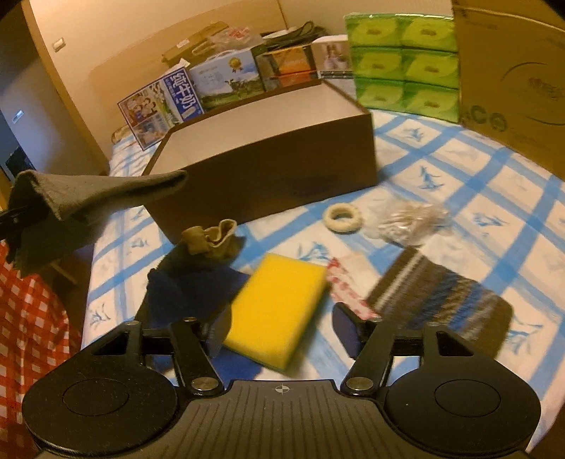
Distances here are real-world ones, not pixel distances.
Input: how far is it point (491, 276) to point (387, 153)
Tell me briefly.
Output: As the crow flies, point (491, 276) to point (387, 153) is 0.279 m.
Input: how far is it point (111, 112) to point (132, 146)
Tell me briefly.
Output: As the crow flies, point (111, 112) to point (132, 146) is 0.679 m.
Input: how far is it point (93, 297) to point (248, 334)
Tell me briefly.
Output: As the crow flies, point (93, 297) to point (248, 334) is 0.350 m.
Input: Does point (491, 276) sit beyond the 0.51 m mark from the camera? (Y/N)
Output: N
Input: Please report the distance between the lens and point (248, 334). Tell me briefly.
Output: The camera is separated from point (248, 334) by 0.219 m.
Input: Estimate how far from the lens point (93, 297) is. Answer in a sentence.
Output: In this image, the depth of point (93, 297) is roughly 0.381 m.
